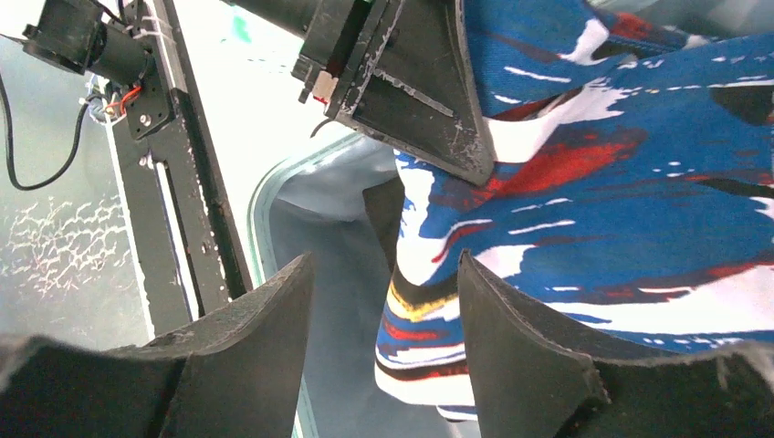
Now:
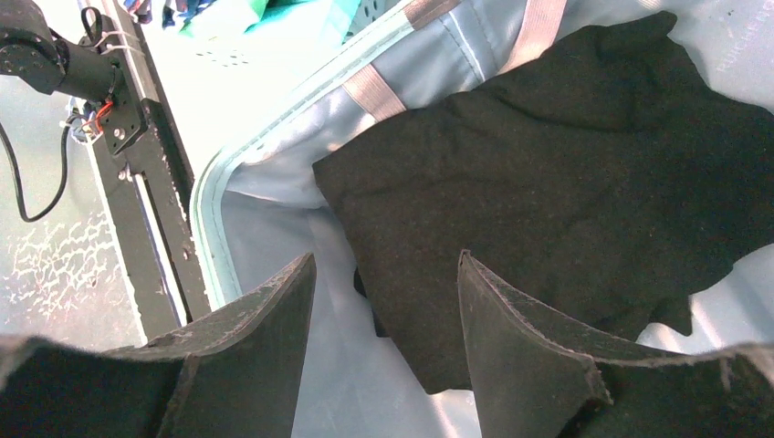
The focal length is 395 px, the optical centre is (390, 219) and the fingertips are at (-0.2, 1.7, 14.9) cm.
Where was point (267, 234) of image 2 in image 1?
[307, 242]
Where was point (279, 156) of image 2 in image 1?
[329, 171]
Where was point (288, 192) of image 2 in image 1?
[330, 205]
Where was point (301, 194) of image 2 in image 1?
[342, 208]
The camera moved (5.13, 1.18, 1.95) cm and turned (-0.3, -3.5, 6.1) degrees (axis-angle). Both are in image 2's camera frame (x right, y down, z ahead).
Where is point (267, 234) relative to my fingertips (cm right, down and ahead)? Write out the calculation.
In image 1: (307, 242)
Lens distortion: small
With the camera's turn undone = (307, 242) rotated by (0.3, 3.5, -6.1) degrees = (335, 247)
Shift in x = 335 − 267 = 68 px
Pixels from centre = 335 − 390 = -55 px
Depth = (focal length × move right − pixels from centre × move ahead) / shift = (395 × 5.13 − (-55) × 1.95) / 68 = (2026.35 − (-107.25)) / 68 = 2133.6 / 68 = 31.4 cm
Right of the camera = (x − centre x) × depth / focal length = (267 − 390) × 31.4 / 395 = -9.8 cm
Down from the camera = (y − centre y) × depth / focal length = (234 − 219) × 31.4 / 395 = 1.2 cm
Offset = (right, down, depth) − fingertips = (-9.8, 1.2, 31.4) − (-0.2, 1.7, 14.9) = (-9.6, -0.5, 16.5) cm
Is that point where the fingertips would close? no
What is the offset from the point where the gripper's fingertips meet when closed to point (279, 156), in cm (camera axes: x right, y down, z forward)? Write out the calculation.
In image 1: (329, 171)
Lens distortion: small
With the camera's turn undone = (329, 171) rotated by (0.3, 3.5, -6.1) degrees = (349, 175)
Shift in x = 349 − 279 = 70 px
Pixels from centre = 349 − 390 = -41 px
Depth = (focal length × move right − pixels from centre × move ahead) / shift = (395 × 5.13 − (-41) × 1.95) / 70 = (2026.35 − (-79.95)) / 70 = 2106.3 / 70 = 30.1 cm
Right of the camera = (x − centre x) × depth / focal length = (279 − 390) × 30.1 / 395 = -8.5 cm
Down from the camera = (y − centre y) × depth / focal length = (156 − 219) × 30.1 / 395 = -4.8 cm
Offset = (right, down, depth) − fingertips = (-8.5, -4.8, 30.1) − (-0.2, 1.7, 14.9) = (-8.3, -6.5, 15.2) cm
Is that point where the fingertips would close? no
